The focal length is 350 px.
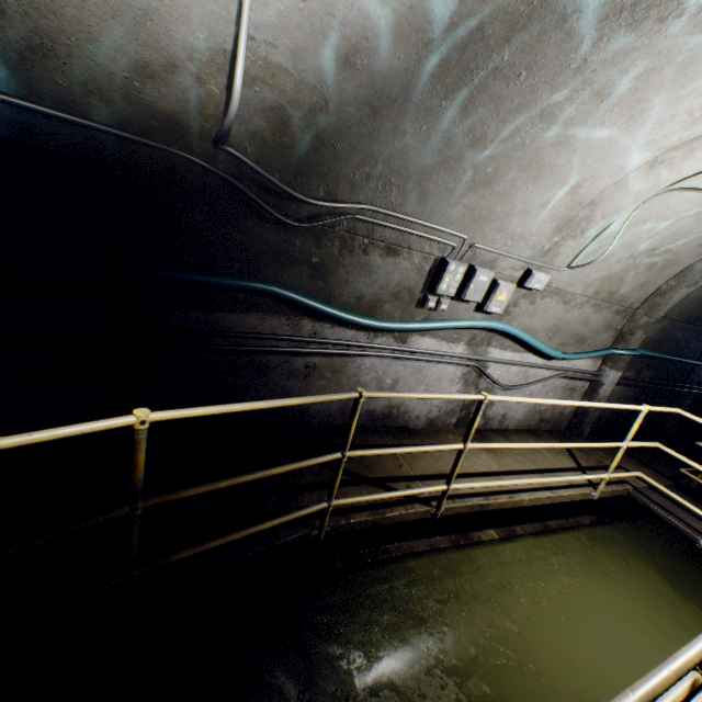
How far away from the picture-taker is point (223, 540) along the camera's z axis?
7.22 feet

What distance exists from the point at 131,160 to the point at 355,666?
4.07 m

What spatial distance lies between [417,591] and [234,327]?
10.6 ft

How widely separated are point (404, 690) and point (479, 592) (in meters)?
1.41

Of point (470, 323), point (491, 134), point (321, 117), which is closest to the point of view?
point (321, 117)

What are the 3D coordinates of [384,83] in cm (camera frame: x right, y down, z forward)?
(23, -182, 240)

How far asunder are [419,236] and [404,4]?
176cm

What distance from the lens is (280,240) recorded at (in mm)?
3027

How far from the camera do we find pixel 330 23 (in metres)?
2.00

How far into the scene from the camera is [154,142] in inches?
86.0

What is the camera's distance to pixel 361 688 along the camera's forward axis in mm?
2725

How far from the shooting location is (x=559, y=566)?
445 cm

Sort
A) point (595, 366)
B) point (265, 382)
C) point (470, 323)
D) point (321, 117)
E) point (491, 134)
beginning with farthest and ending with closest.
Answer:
point (595, 366), point (470, 323), point (265, 382), point (491, 134), point (321, 117)

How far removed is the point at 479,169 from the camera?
124 inches

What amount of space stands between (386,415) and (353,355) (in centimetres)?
107

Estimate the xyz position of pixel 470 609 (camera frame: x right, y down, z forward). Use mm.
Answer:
(1215, 2638, 3584)

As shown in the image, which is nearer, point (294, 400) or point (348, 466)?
point (294, 400)

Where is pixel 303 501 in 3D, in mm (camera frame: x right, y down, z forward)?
(-413, 1306, 3039)

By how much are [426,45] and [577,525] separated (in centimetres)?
577

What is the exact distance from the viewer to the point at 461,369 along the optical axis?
473 cm

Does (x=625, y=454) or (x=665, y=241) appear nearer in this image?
(x=665, y=241)

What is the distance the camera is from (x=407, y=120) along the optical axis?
2.66 meters
